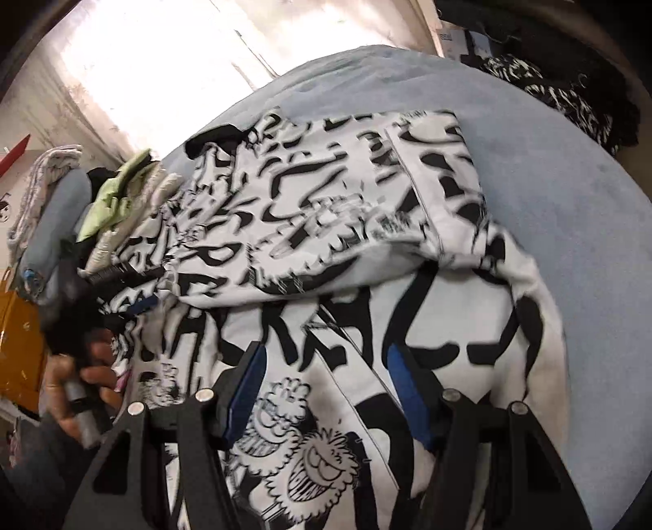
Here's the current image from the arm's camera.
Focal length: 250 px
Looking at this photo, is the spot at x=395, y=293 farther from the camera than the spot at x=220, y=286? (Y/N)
N
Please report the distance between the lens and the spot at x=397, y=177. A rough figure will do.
198 millimeters
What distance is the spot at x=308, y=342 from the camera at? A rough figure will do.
166 millimeters
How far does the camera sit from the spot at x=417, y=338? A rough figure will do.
130 millimeters
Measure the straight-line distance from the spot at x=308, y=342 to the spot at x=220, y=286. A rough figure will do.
107 millimeters
